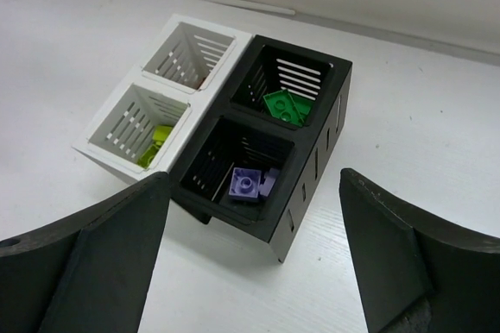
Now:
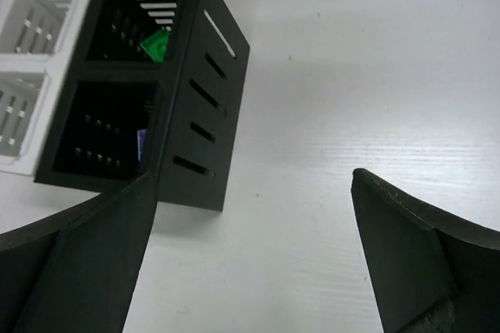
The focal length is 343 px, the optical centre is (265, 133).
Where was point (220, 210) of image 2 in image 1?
[281, 262]
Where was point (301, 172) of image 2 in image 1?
hidden
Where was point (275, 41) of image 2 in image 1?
[367, 128]
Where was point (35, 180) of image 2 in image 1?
hidden
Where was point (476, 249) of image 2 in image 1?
on the gripper
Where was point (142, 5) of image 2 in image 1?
[278, 67]
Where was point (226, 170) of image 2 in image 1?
[298, 227]
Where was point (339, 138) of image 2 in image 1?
hidden
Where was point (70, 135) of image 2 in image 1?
[199, 159]
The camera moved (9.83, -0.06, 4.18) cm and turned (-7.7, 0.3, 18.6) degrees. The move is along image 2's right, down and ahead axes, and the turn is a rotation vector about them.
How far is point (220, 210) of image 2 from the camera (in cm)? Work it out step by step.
Match in image 1: (281, 262)
Lens distortion: small
Corrected for the turn = (281, 262) rotated by (7.7, -0.3, -18.6) degrees = (310, 201)
Shift in x = 310 − 220 = 90 px
Pixels from centre = 310 − 265 = 45 px
Depth = (focal length × move right − pixels from centre × move ahead) ÷ shift = (343 × 9.83 − 45 × 4.18) ÷ 90 = (3371.69 − 188.1) ÷ 90 = 3183.59 ÷ 90 = 35.4 cm
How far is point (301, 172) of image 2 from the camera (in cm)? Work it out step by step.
Match in image 1: hidden, so can't triangulate
Estimated depth ≈ 34.0 cm
